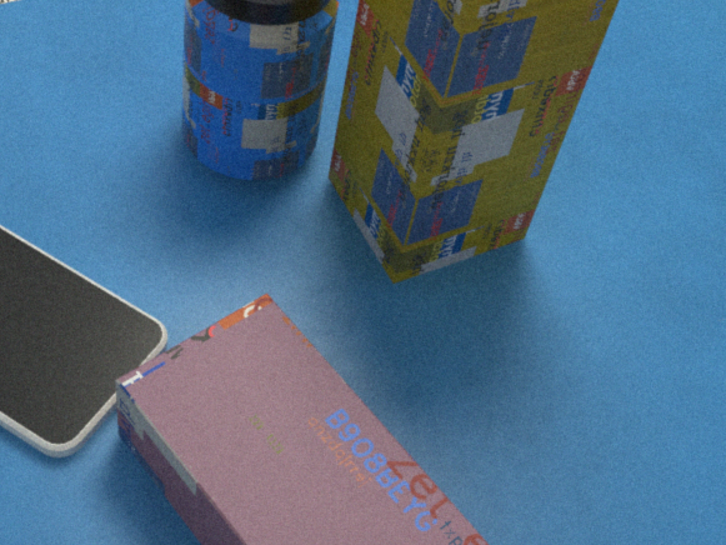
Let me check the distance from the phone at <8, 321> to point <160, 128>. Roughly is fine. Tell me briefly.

Roughly 13cm in a straight line.

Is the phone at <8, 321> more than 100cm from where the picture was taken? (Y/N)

N

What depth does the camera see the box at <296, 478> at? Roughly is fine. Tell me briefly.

The camera is 41cm from the box at <296, 478>.

